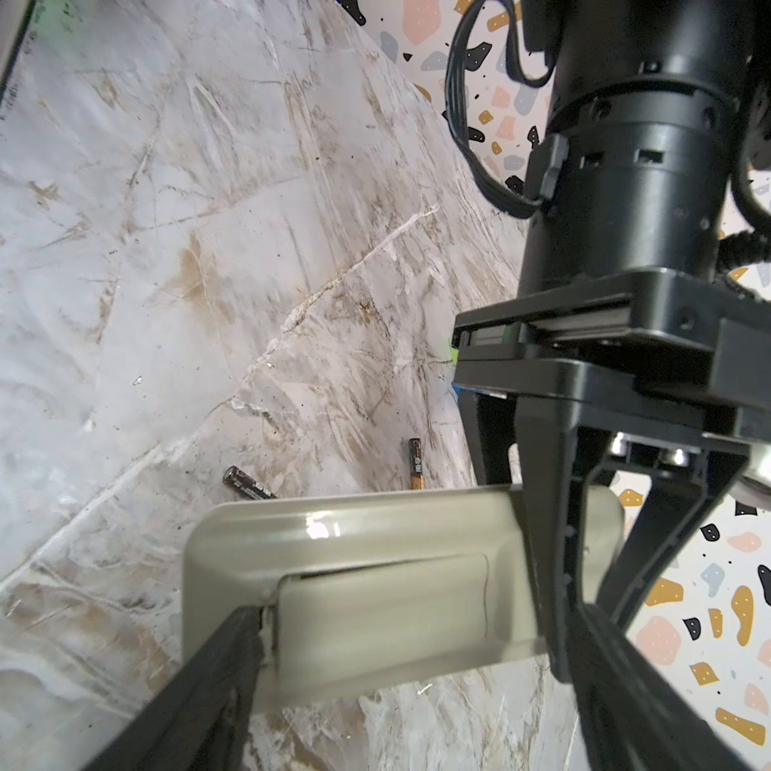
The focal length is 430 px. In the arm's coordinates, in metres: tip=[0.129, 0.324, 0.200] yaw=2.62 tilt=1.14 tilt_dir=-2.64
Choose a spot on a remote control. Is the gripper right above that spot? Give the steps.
Remote control: at (344, 531)
Where the gripper would land: (345, 624)
Gap right in the image: about -0.006 m
Gap up in the image: about 0.020 m
Image right, in the arm's axes = (cos(yaw), sin(yaw)) = (cos(2.62), sin(2.62)) = (-0.867, 0.498)
Image up, in the arm's axes = (-sin(yaw), cos(yaw)) = (-0.498, -0.867)
Move = gap right * image right + gap up * image up = -0.006 * (-0.867, 0.498) + 0.020 * (-0.498, -0.867) = (-0.005, -0.020) m
Goal = tip + move = (0.129, 0.324) + (-0.005, -0.020) = (0.124, 0.304) m
Distance to move = sqrt((-0.005)^2 + (-0.020)^2) = 0.021 m
Lined up (within 0.02 m)? 0.021 >= 0.02, so no
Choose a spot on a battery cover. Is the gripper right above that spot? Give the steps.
Battery cover: at (384, 604)
Where the gripper would land: (345, 624)
Gap right in the image: about 0.009 m
Gap up in the image: about 0.004 m
Image right, in the arm's axes = (cos(yaw), sin(yaw)) = (cos(2.62), sin(2.62)) = (-0.867, 0.498)
Image up, in the arm's axes = (-sin(yaw), cos(yaw)) = (-0.498, -0.867)
Move = gap right * image right + gap up * image up = 0.009 * (-0.867, 0.498) + 0.004 * (-0.498, -0.867) = (-0.010, 0.001) m
Goal = tip + move = (0.129, 0.324) + (-0.010, 0.001) = (0.119, 0.325) m
Distance to move = sqrt((-0.010)^2 + 0.001^2) = 0.010 m
Lined up (within 0.02 m)? 0.010 < 0.02, so yes
